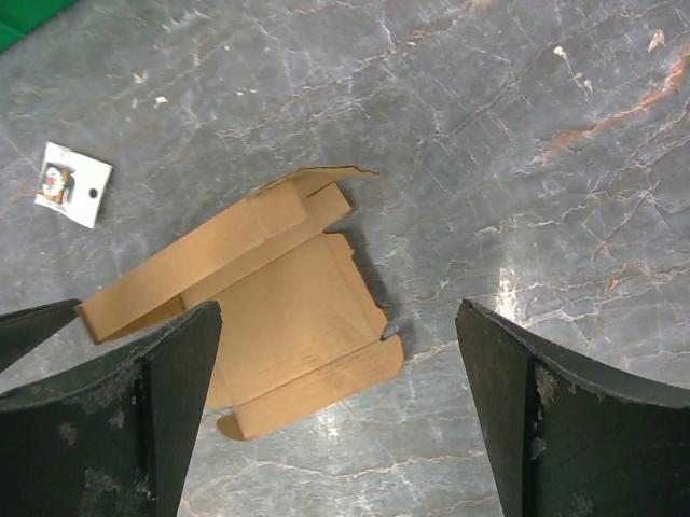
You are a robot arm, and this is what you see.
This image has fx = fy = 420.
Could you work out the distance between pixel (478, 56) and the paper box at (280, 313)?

Around 20.8 cm, point to point.

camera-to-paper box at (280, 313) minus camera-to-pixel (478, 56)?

Close to 4.7 cm.

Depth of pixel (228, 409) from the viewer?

Around 31.7 cm.

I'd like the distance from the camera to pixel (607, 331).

The depth is 24.6 cm.

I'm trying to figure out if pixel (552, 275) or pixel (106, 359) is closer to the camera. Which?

It looks like pixel (106, 359) is nearer.

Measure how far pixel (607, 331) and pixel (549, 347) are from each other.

Around 18.3 cm, point to point.

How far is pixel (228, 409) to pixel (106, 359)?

Around 24.3 cm, point to point.

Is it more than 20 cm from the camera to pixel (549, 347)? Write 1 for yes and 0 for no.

0

